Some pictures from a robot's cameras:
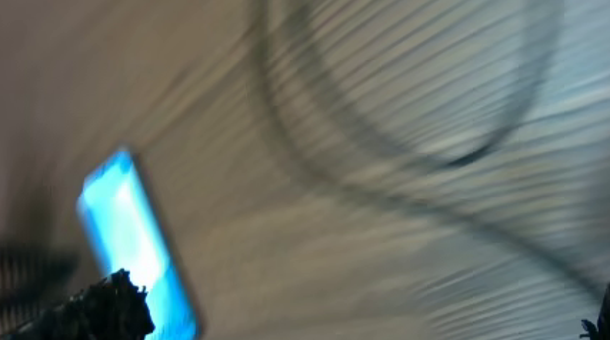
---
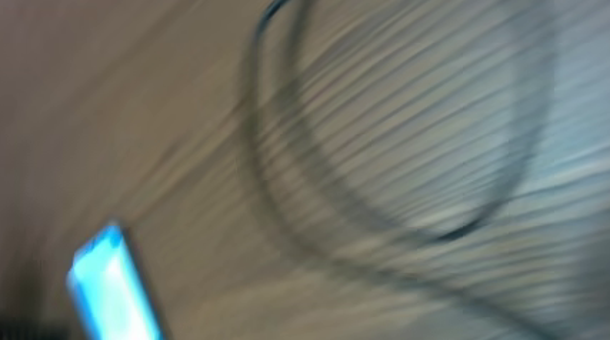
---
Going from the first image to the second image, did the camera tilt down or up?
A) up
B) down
A
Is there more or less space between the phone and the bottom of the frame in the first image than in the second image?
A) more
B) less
A
